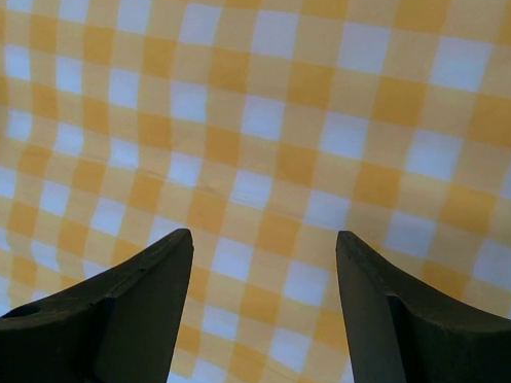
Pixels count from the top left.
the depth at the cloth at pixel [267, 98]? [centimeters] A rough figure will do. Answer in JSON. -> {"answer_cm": 26}
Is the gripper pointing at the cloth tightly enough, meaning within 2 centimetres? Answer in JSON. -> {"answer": false}
